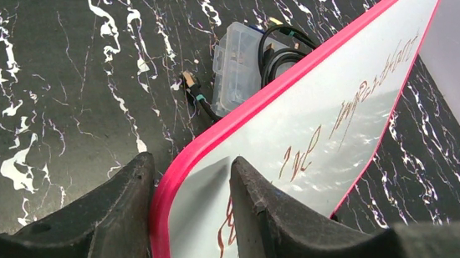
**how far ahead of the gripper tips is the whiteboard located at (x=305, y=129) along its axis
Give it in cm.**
4.8 cm

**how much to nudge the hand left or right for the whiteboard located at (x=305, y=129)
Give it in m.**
right: 0.066 m

